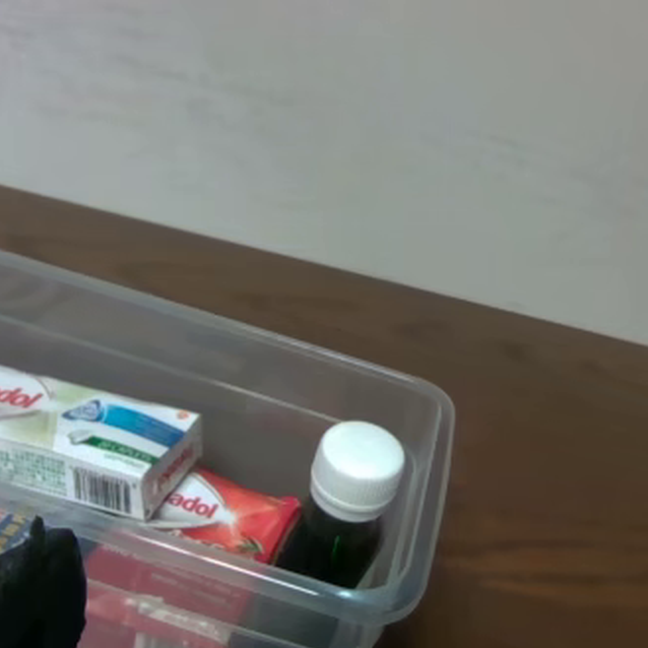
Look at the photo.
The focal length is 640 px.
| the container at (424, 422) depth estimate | 0.284 m |
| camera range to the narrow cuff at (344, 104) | narrow cuff not found |
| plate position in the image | not visible |
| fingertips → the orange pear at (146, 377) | not in frame |
